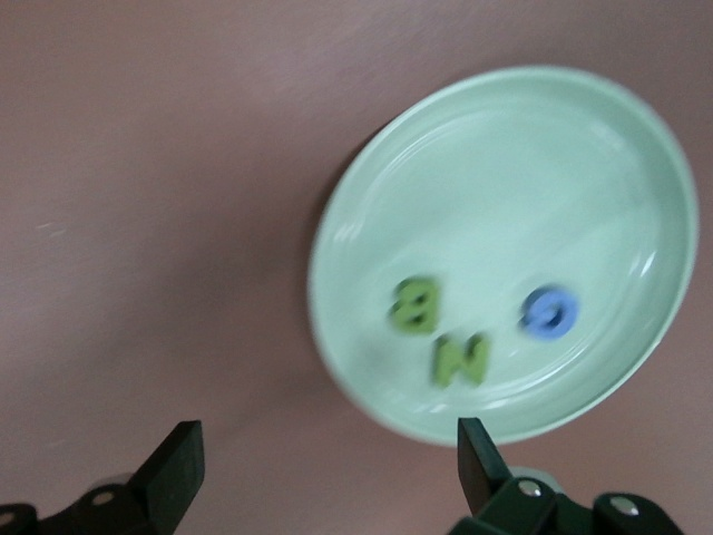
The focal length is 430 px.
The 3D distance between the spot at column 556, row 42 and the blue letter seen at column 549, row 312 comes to 5 inches.
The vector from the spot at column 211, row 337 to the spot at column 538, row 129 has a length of 8 inches.
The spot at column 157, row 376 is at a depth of 10 inches.
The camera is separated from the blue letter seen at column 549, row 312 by 10 inches.
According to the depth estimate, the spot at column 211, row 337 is 9 inches from the camera.
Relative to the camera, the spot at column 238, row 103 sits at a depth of 8 inches.
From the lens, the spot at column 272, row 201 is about 9 inches away.
